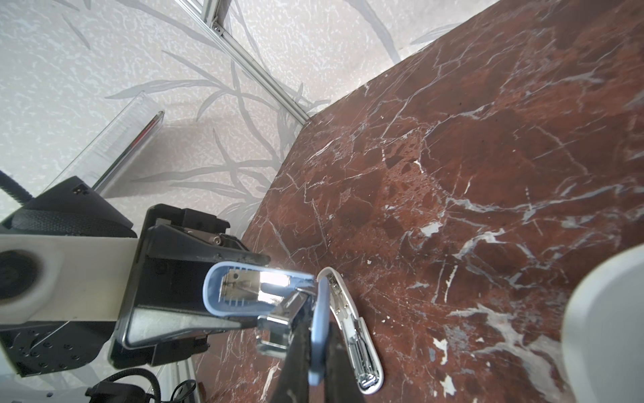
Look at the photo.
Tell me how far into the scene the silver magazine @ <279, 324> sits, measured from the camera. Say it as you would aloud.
Ten centimetres.
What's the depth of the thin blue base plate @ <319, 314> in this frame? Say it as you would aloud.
Nine centimetres.
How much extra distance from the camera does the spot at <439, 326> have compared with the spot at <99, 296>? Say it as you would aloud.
Four centimetres.
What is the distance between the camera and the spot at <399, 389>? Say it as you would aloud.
Eighteen centimetres.
